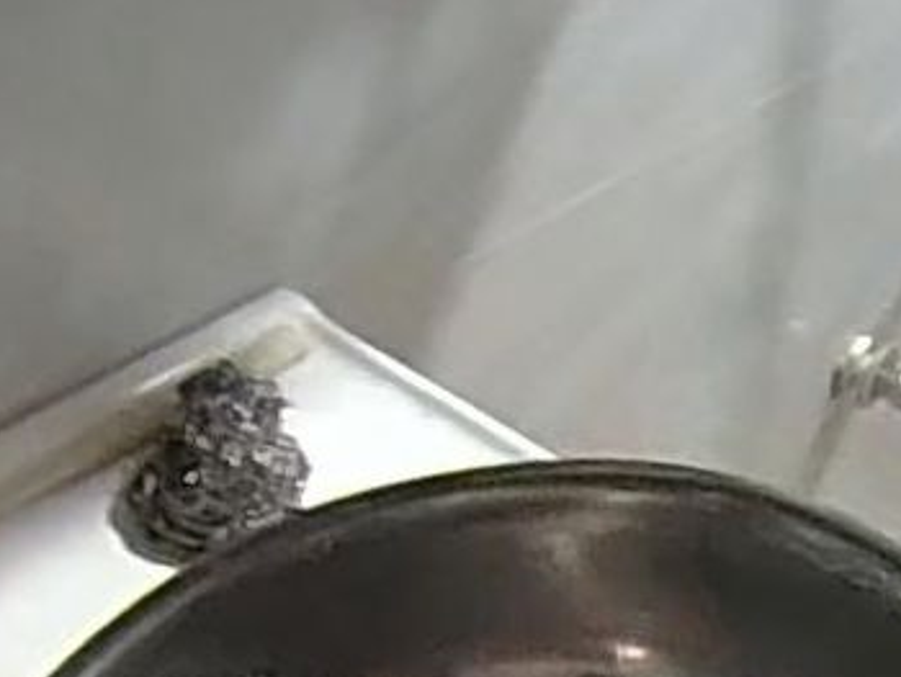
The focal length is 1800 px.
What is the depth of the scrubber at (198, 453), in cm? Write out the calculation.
Edges: (113, 528), (296, 437)
True span ≈ 6.9 cm
Apparent span = sqrt((296 - 113)^2 + (528 - 437)^2) = 204 px
Depth = focal length * true span / apparent span = 1800 * 6.9 / 204 = 60.9 cm
